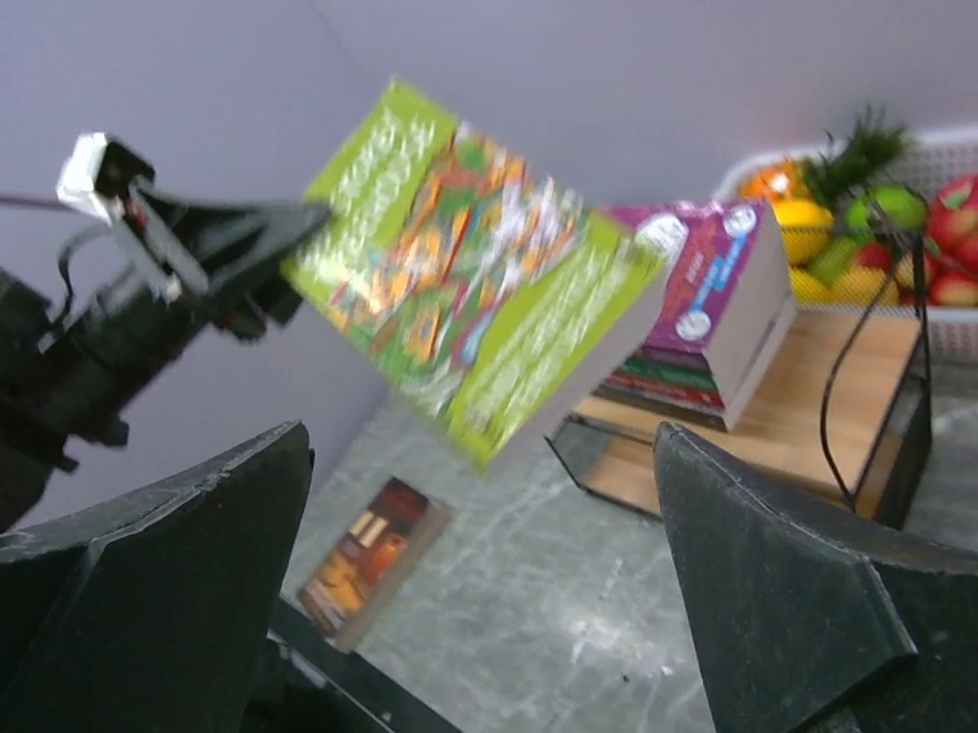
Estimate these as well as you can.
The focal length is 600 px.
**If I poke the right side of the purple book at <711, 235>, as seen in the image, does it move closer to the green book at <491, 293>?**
yes

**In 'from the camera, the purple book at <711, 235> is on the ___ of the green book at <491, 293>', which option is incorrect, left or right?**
left

